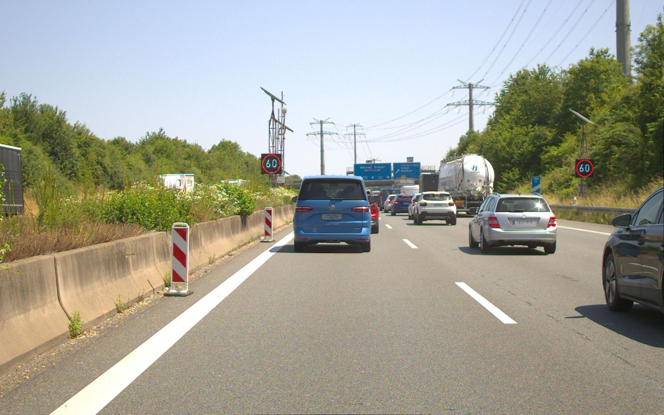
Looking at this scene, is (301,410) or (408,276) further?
(408,276)

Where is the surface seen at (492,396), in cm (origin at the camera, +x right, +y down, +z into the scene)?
(121, 143, 881)

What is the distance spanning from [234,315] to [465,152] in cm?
5796

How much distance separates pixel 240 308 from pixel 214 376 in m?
5.36

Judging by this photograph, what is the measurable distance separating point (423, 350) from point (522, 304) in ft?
15.3

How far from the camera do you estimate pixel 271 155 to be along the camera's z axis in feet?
213

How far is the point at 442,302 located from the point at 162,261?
180 inches

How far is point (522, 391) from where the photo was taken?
29.5 feet

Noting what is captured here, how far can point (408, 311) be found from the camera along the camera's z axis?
48.8ft

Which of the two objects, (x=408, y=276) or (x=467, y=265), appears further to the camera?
(x=467, y=265)

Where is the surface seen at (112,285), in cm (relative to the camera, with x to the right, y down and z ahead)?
(-259, 97, 1416)

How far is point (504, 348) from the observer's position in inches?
452

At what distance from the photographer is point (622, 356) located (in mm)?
10817

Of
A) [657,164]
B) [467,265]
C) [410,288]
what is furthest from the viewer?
[657,164]

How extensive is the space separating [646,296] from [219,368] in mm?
5597

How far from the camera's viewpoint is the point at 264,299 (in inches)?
639

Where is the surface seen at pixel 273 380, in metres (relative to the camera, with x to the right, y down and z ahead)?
(-0.45, 1.40, 9.44)

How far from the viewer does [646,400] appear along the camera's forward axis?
866 centimetres

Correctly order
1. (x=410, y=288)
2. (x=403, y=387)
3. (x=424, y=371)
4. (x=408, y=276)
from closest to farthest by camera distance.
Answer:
(x=403, y=387) < (x=424, y=371) < (x=410, y=288) < (x=408, y=276)

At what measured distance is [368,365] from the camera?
1031cm

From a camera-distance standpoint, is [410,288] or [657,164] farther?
[657,164]

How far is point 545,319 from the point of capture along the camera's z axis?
13.9m

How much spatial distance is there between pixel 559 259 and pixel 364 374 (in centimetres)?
1674
